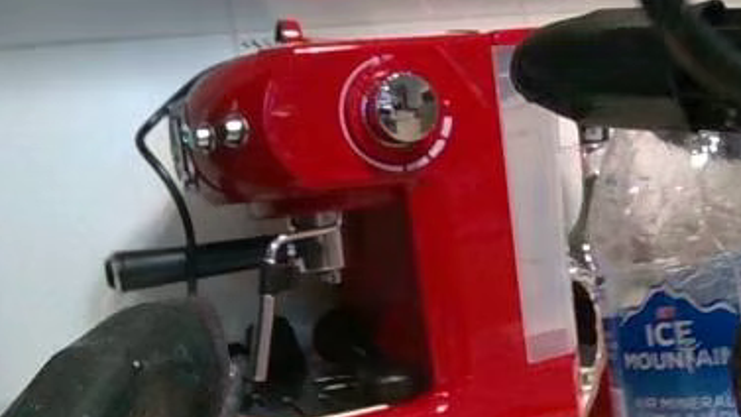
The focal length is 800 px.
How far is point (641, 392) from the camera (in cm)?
21.1
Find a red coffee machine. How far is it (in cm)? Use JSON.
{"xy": [401, 156], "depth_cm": 49.6}
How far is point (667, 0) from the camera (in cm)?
9.9
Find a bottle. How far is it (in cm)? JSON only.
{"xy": [698, 254], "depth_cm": 20.1}
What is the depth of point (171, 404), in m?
0.079
